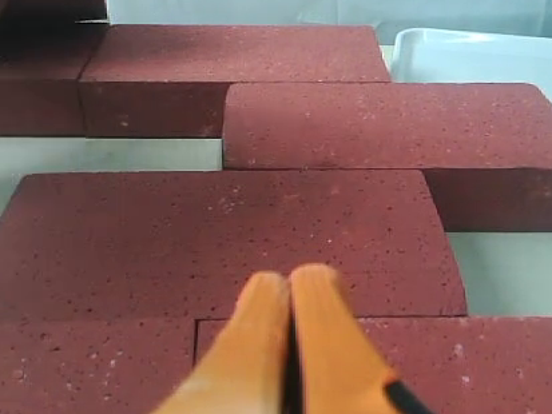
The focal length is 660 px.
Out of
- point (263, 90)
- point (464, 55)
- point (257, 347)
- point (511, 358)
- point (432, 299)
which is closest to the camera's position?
point (257, 347)

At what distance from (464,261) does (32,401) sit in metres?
0.26

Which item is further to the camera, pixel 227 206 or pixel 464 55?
pixel 464 55

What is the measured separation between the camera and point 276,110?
0.46m

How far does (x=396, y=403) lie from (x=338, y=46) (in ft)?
1.65

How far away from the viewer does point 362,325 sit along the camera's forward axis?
0.29 meters

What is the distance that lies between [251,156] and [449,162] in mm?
123

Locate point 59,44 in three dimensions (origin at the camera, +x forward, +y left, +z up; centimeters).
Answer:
(53.4, 17.6, 13.2)

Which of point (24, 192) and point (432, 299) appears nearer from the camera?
point (432, 299)

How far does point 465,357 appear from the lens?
0.916 ft

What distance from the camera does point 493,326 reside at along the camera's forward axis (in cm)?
29.2

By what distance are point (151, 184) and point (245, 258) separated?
0.08 m

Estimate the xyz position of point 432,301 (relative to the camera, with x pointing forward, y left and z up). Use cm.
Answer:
(31.0, -7.3, -4.4)

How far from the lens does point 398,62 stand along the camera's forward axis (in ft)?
2.09

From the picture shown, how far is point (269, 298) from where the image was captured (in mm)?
105

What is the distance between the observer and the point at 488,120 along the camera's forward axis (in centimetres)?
44.7

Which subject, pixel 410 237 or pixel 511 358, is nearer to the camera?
pixel 511 358

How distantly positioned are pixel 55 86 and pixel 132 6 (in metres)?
0.22

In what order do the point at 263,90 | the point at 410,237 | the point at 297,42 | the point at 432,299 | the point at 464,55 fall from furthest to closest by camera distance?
the point at 464,55 > the point at 297,42 > the point at 263,90 > the point at 410,237 > the point at 432,299

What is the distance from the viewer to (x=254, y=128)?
43.6 cm

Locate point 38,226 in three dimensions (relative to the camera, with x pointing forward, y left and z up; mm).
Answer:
(354, 125, -10)

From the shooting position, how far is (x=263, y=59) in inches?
20.76

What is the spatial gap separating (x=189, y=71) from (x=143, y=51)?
0.06 m
